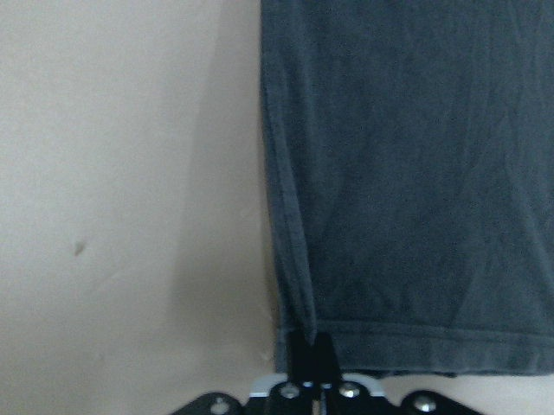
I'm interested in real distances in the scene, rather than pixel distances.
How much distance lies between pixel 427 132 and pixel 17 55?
195mm

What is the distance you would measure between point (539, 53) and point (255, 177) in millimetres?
203

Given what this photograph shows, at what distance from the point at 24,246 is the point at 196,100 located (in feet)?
0.29

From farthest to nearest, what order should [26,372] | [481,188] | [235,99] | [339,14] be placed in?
[481,188], [339,14], [235,99], [26,372]

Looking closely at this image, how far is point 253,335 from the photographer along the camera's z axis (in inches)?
6.96

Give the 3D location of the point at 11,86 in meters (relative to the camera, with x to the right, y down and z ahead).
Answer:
(-0.103, -0.048, 0.155)

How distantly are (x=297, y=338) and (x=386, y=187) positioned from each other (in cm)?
9.1

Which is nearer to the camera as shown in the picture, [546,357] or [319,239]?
[319,239]

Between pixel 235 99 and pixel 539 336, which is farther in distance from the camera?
pixel 539 336

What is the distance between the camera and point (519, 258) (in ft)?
0.76

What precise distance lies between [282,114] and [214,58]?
0.04 meters

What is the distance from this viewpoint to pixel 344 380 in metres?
0.12

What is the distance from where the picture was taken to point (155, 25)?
174 mm

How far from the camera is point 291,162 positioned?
18.9cm

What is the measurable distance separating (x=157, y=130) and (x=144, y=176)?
21 mm

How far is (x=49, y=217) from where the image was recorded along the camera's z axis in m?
0.16

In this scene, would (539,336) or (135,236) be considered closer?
(135,236)

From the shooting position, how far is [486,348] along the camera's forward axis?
21.5cm

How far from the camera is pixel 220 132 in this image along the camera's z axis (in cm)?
17.9

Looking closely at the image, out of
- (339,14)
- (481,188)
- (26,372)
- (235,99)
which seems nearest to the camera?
(26,372)

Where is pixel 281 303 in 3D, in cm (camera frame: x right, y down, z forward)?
(0.2, 4.1, 17.6)

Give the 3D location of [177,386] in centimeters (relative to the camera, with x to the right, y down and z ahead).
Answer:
(-4.1, 7.2, 16.5)

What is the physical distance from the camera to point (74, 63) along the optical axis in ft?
0.53
